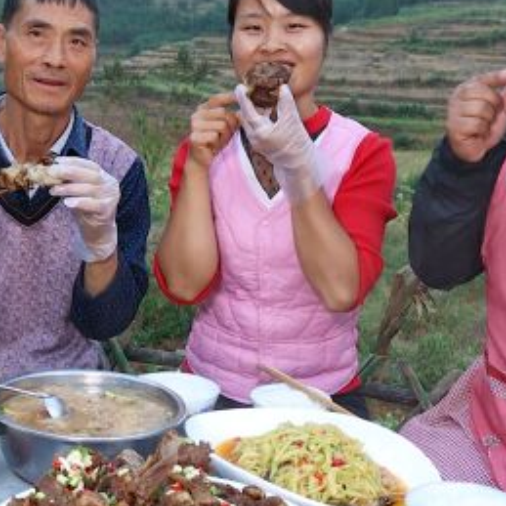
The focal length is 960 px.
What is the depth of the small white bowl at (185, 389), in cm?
263.7
